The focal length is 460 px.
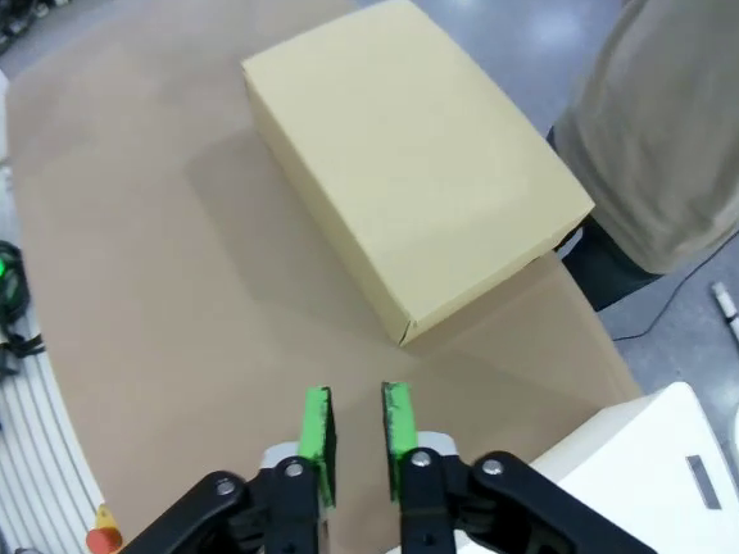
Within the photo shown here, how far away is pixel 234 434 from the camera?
0.45 m

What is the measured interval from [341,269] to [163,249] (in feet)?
0.70

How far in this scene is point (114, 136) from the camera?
568 millimetres

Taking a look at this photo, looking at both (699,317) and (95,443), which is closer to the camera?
(95,443)

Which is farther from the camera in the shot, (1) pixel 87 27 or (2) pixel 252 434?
(1) pixel 87 27

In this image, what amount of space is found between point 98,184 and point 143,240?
124 millimetres

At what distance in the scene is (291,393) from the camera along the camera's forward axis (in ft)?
1.52

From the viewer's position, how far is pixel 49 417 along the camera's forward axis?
0.57 metres

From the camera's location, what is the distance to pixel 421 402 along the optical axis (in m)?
0.47

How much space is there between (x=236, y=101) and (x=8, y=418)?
0.61m

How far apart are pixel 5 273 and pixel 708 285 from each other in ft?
6.70

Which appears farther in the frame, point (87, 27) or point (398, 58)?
point (87, 27)

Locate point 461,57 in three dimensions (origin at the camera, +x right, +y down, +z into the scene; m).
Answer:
(0.099, -0.239, 0.460)

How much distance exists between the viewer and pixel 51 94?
0.60 m

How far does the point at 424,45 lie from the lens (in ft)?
1.52

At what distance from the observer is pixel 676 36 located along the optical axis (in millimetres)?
375

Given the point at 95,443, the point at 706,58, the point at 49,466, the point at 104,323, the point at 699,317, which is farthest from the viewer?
the point at 699,317

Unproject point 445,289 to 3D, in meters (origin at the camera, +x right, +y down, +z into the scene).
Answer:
(0.063, 0.010, 0.377)

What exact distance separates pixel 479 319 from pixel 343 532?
0.27 metres

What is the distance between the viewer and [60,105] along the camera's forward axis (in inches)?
23.29

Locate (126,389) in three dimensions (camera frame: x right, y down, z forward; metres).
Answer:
(-0.271, 0.124, 0.459)

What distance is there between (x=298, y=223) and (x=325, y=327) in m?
0.13

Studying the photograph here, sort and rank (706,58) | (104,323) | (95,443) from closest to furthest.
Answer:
(706,58) < (95,443) < (104,323)
